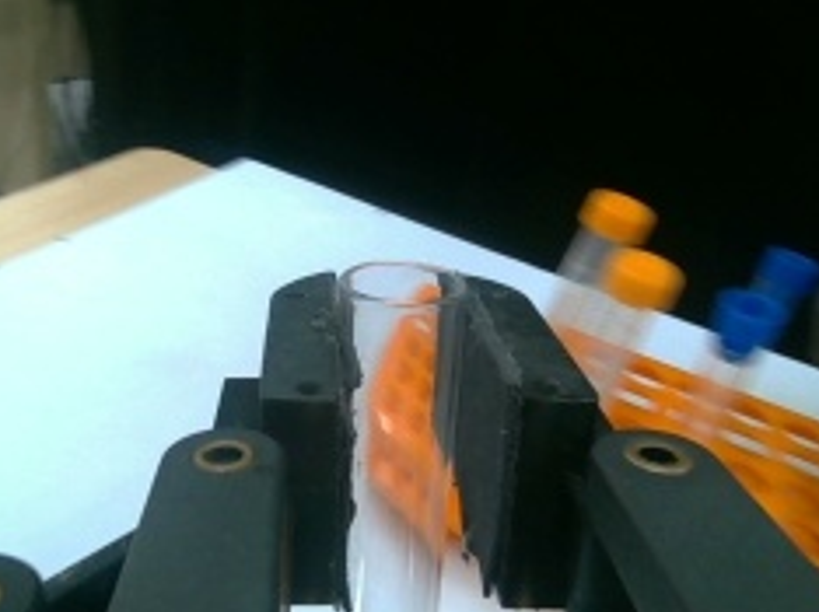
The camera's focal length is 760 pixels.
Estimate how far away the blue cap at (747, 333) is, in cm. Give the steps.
True size ≈ 2.2 cm
Opposite edges: (744, 359), (753, 290)
Size in pixels = √((753 − 744)² + (359 − 290)²) = 70 px
Distance from the camera = focal length × true size ÷ size in pixels = 760 × 2.2 ÷ 70 = 23.9 cm
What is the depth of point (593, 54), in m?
1.005
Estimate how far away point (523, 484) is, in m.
0.080
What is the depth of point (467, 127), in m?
1.159
